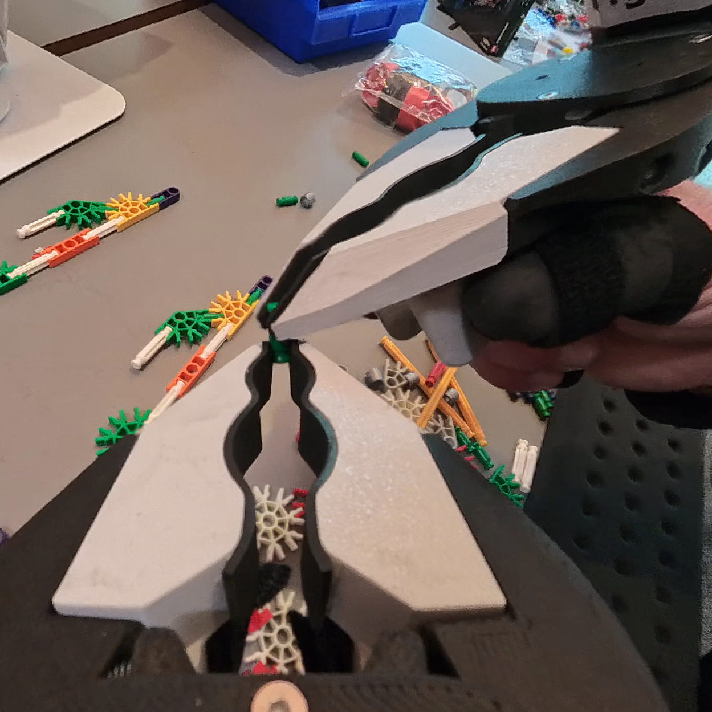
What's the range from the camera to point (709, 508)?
177.7 centimeters
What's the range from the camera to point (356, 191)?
15.7 centimeters
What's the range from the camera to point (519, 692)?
5.5 centimeters
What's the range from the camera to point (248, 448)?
10.0 centimeters
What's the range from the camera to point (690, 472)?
32.6 centimeters
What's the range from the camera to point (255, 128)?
42.6 centimeters
